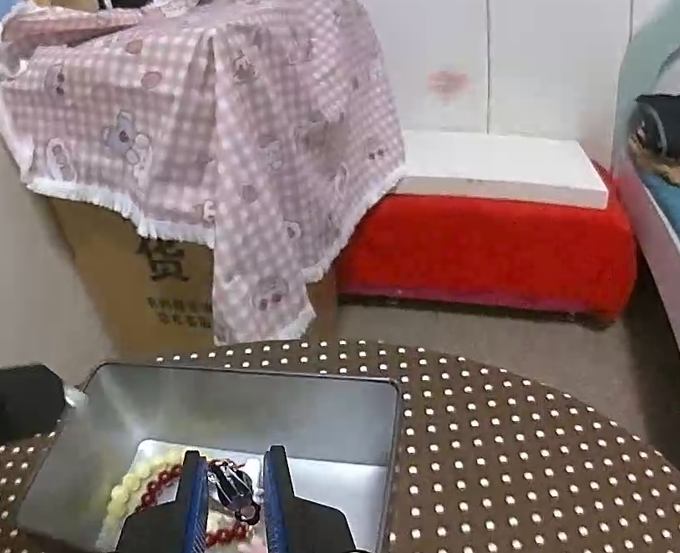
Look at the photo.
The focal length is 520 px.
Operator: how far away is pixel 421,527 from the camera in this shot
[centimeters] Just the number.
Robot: 21.8
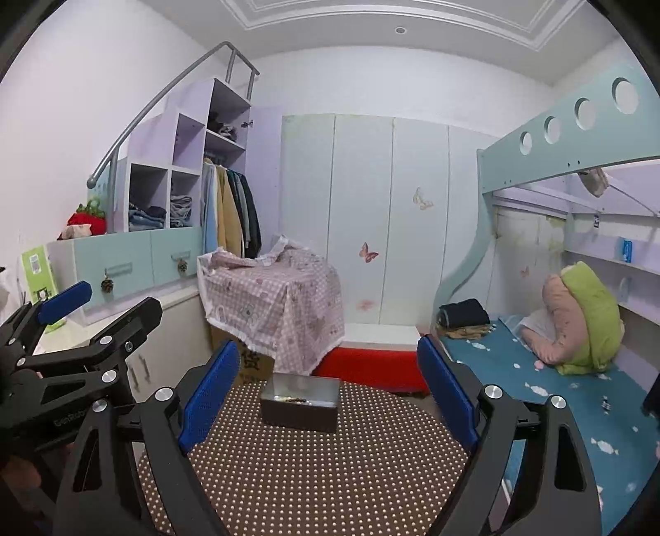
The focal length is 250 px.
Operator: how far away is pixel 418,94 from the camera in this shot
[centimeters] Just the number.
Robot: 141.4
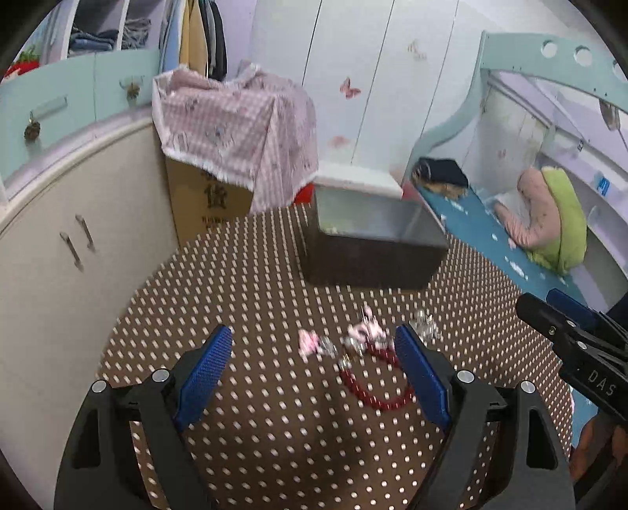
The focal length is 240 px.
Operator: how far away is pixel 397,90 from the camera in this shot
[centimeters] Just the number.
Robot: 113.1
